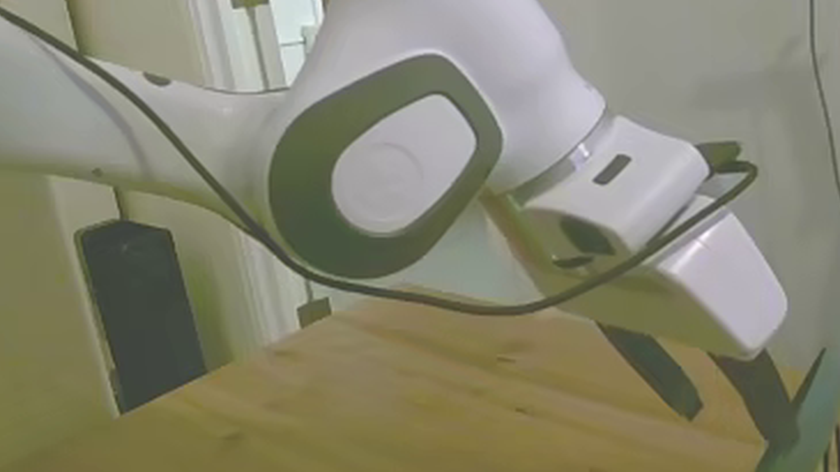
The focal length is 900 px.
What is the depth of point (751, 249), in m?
0.433
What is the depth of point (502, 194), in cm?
45.8
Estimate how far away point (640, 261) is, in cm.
42.8
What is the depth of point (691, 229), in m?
0.426
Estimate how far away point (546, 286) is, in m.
0.584
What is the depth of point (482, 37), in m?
0.426
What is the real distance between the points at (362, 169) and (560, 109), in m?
0.109
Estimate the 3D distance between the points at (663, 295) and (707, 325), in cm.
2.7
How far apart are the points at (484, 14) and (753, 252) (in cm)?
17.1
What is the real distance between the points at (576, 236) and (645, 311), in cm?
7.6
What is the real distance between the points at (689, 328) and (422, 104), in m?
0.180
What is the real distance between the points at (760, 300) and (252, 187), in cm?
24.9
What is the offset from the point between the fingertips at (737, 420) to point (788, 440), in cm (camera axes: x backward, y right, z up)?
4.4, 1.9, 0.0
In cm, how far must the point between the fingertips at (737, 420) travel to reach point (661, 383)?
5.2
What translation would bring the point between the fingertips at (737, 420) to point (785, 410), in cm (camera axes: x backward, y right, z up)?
4.9, 1.6, 1.8
